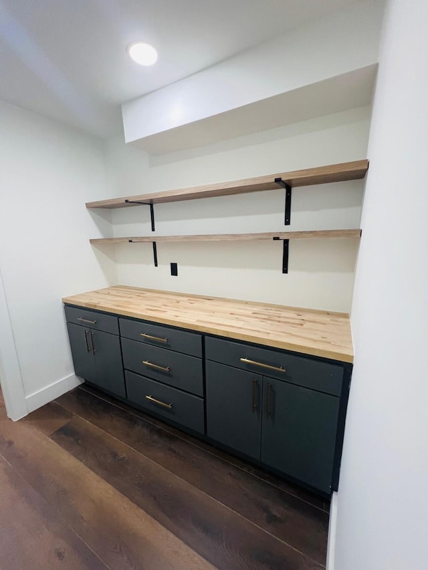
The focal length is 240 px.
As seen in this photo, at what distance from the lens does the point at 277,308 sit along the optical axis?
1.75 meters

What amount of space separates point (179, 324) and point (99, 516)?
1.09 meters

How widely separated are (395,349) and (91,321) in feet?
6.94

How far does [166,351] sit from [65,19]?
1.82 m

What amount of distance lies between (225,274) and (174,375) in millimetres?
870

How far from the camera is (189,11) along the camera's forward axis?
1.08m

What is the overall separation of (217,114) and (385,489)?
69.3 inches

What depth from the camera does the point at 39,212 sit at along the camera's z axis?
1991 millimetres

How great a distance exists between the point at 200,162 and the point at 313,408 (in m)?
1.89

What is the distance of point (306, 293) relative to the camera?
1.70m

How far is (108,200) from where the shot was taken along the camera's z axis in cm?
213

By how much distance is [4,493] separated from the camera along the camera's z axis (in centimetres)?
140

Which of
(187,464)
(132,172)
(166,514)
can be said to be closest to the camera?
(166,514)

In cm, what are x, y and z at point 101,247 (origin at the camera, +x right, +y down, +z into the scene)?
(-118, -39, 249)

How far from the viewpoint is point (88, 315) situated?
6.72 feet

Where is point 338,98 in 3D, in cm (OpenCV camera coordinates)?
(68, -102, 130)

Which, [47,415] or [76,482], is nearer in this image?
[76,482]

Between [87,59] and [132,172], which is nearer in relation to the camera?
[87,59]

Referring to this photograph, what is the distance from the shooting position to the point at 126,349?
187cm

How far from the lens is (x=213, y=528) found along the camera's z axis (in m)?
1.21

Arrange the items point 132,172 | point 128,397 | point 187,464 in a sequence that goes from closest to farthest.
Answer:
point 187,464
point 128,397
point 132,172

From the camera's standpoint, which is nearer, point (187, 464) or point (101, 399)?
point (187, 464)

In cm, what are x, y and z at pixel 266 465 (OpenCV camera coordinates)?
(32, 110, 145)
